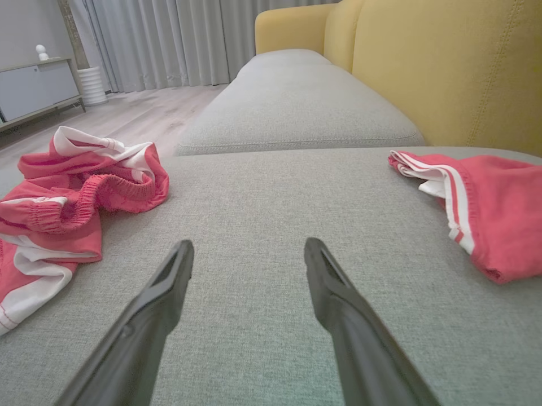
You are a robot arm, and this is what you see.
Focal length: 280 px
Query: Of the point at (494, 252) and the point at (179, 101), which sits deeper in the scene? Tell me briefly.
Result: It's the point at (179, 101).
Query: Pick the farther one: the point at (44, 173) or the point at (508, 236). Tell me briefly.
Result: Probably the point at (44, 173).
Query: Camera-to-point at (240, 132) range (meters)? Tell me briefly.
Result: About 0.630 metres from the camera.
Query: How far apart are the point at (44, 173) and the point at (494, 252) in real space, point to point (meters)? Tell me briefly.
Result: The distance is about 0.400 metres.
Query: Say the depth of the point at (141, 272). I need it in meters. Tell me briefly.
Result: The camera is 0.205 metres from the point at (141, 272).
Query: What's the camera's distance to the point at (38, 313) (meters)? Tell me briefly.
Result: About 0.177 metres.
